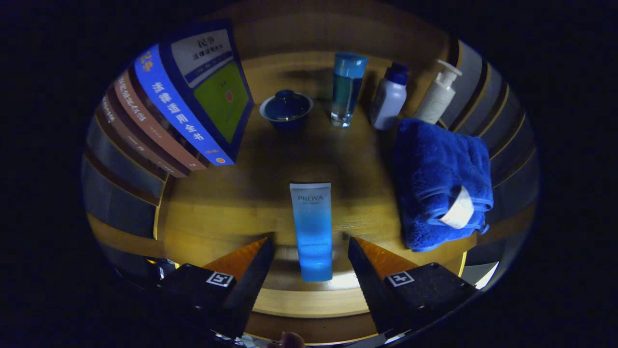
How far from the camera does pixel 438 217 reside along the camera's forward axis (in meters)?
0.11

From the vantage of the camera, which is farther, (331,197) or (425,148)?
(331,197)

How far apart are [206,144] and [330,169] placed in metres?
0.16

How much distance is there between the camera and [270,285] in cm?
13.8

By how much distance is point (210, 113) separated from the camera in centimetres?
13.4

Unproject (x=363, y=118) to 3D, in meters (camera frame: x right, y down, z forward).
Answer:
(0.087, -0.121, 0.241)

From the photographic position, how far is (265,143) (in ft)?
0.73

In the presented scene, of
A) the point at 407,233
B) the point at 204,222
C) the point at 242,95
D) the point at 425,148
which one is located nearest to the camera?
the point at 425,148

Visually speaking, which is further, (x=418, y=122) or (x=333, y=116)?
(x=333, y=116)

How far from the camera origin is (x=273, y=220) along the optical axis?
0.17 meters

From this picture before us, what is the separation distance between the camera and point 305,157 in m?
0.21

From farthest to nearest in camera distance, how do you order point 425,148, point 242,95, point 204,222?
1. point 242,95
2. point 204,222
3. point 425,148

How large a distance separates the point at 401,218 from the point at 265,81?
1.051 ft

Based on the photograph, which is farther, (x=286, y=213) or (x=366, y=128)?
(x=366, y=128)

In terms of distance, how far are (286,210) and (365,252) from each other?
0.343 feet

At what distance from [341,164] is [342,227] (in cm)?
9.4

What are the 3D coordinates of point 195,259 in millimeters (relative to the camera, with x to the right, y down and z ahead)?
(-160, 123, 143)

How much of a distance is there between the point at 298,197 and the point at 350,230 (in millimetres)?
73

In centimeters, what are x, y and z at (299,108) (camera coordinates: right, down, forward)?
(-1.8, -11.2, 19.3)

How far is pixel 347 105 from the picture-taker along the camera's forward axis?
0.19 metres

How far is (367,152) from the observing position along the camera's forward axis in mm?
213

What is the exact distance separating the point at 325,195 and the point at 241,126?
0.18 meters

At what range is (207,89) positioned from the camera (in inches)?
4.54
